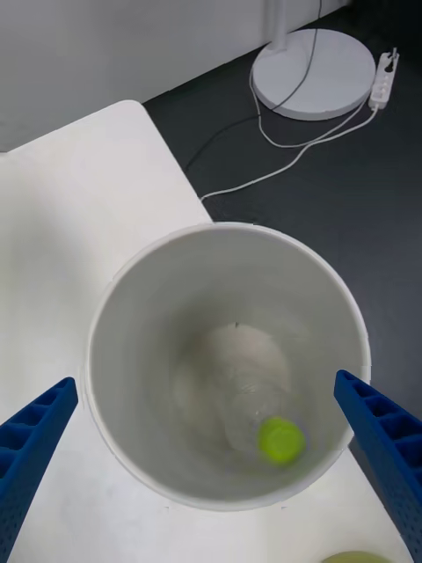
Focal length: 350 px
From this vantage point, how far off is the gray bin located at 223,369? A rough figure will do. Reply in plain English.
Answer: Along the camera's viewing axis, the gray bin located at 223,369 is 46 centimeters out.
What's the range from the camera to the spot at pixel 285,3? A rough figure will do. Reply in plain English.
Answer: From the lens, the spot at pixel 285,3 is about 157 centimeters away.
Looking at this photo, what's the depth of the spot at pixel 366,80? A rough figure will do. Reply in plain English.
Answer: In this image, the depth of the spot at pixel 366,80 is roughly 155 centimeters.
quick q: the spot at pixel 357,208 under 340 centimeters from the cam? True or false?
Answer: true
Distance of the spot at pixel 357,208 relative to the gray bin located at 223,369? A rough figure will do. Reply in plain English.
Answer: The Euclidean distance from the gray bin located at 223,369 to the spot at pixel 357,208 measures 115 centimeters.
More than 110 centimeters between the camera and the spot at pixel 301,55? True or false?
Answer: true
